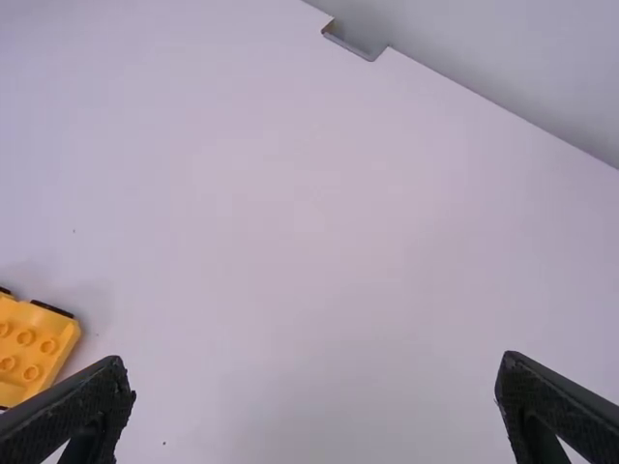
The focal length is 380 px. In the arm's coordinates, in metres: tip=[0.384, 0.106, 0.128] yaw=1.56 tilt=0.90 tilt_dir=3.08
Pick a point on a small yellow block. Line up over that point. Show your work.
Small yellow block: at (40, 335)
Where the gripper would land: (297, 401)
Gap right in the image ≈ -0.158 m
Gap up in the image ≈ 0.035 m
Image right, in the arm's axes = (cos(yaw), sin(yaw)) = (cos(1.56), sin(1.56)) = (0.011, 1.000)
Image up, in the arm's axes = (-sin(yaw), cos(yaw)) = (-1.000, 0.011)
Move = gap right × image right + gap up × image up = -0.158 × (0.011, 1.000) + 0.035 × (-1.000, 0.011) = (-0.037, -0.158) m
New position = tip + move = (0.384, 0.106) + (-0.037, -0.158) = (0.347, -0.052) m
Length of the move = √((-0.037)² + (-0.158)²) = 0.162 m
Lined up to begin with (within 0.02 m)? 0.162 ≥ 0.02, so no
